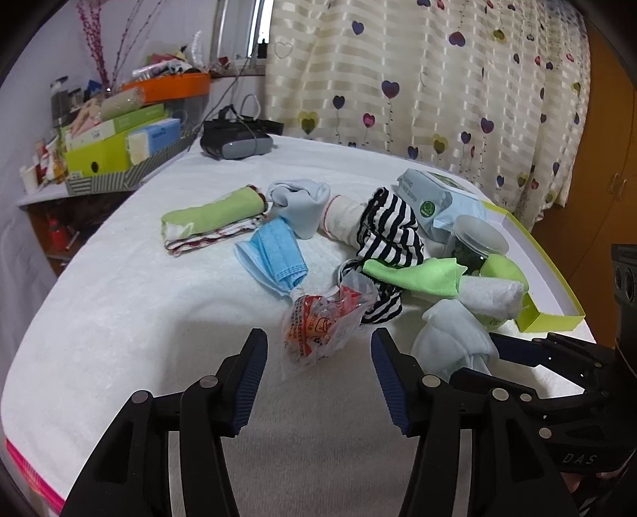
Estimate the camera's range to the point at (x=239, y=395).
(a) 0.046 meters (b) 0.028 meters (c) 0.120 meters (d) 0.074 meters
d
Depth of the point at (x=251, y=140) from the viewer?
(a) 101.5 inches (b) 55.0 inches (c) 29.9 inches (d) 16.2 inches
d
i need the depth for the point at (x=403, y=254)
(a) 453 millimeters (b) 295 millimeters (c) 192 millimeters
c
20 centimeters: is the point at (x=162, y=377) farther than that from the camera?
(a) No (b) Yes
a
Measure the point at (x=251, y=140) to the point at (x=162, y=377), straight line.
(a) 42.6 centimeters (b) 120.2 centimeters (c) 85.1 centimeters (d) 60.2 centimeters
a
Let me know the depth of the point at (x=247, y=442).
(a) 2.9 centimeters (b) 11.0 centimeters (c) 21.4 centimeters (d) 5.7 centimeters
b
